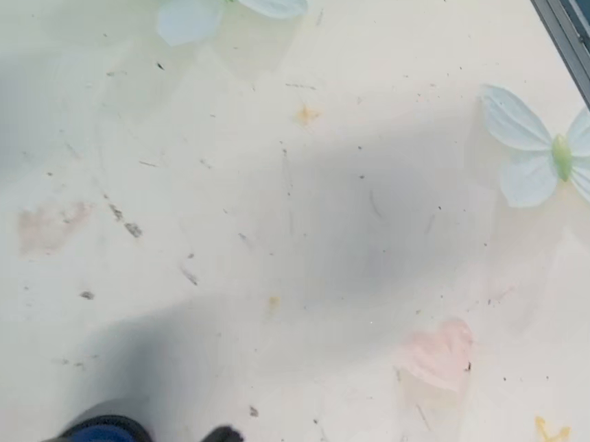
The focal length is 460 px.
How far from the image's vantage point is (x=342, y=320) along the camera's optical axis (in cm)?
24.1

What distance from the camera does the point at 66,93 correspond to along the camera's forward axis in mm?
296

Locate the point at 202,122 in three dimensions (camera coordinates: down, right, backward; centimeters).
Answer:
(-5.2, -4.7, -28.5)

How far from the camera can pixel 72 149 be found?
0.931ft

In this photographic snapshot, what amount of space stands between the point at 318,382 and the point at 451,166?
13.2 cm

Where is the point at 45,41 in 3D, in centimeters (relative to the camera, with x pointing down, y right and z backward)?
(-9.5, -13.0, -30.8)

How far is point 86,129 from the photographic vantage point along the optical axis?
287mm

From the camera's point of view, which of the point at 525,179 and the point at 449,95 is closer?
the point at 525,179

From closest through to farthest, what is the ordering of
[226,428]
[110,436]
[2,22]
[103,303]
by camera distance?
[226,428] < [110,436] < [103,303] < [2,22]

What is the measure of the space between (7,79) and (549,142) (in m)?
0.307

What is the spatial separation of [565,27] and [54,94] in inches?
14.26

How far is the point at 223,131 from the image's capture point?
282 mm

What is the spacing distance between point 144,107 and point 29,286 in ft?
0.315

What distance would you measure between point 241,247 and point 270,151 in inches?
2.11

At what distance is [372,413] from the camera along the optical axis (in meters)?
0.225

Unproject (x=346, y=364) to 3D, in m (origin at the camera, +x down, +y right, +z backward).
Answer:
(0.065, 0.027, -0.234)

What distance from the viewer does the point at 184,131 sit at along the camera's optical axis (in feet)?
0.930

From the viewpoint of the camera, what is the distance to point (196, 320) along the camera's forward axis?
248 millimetres

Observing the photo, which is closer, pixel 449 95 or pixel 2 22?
pixel 449 95

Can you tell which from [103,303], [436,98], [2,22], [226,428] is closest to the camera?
[226,428]

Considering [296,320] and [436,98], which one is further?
[436,98]

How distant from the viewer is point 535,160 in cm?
26.2

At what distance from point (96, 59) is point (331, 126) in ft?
0.437
